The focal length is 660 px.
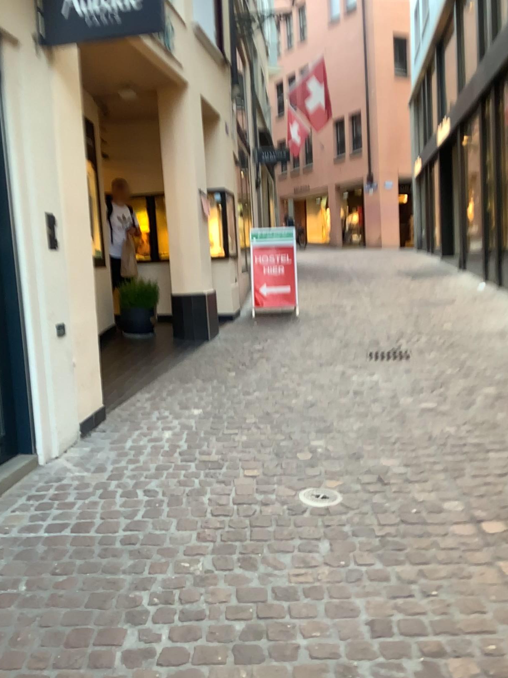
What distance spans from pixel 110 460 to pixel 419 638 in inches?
81.4

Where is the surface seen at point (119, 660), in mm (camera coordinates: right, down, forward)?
(-401, 957, 2005)

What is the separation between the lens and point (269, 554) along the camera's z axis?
261 cm

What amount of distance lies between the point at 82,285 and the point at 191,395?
1235mm

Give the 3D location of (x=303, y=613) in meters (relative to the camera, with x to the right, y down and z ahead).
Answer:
(0.16, 0.91, 2.22)

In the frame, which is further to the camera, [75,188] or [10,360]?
[75,188]

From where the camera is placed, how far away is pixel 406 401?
456cm

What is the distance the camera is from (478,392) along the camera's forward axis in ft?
15.2

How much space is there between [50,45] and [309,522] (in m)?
2.96

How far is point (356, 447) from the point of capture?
3.76 meters

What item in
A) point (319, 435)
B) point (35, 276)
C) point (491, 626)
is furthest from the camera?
point (319, 435)

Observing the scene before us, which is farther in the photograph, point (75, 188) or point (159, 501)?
point (75, 188)

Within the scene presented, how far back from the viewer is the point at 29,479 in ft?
11.3

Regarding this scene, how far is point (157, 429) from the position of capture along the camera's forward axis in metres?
4.18

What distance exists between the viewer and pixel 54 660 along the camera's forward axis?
2.01 meters

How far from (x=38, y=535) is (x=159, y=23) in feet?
8.98

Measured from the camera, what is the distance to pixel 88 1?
11.8 ft

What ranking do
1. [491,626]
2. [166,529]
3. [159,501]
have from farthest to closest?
1. [159,501]
2. [166,529]
3. [491,626]

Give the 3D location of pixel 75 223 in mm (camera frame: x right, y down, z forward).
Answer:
(-1097, -713, 4053)

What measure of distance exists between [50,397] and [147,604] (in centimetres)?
174

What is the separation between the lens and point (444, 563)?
2.53 meters

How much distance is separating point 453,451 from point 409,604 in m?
1.51

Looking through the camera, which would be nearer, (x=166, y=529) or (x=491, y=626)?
(x=491, y=626)
